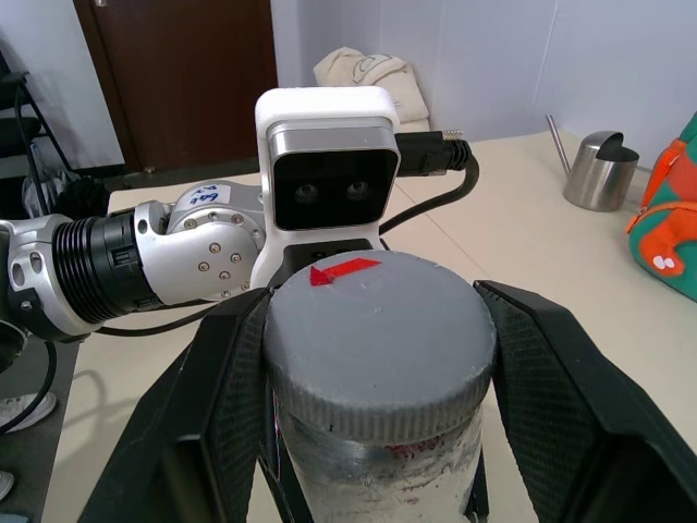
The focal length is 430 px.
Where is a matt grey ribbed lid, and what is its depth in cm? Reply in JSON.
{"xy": [381, 353], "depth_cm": 8.2}
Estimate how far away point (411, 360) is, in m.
0.080
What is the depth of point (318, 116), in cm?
13.2
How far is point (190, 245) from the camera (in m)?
0.207
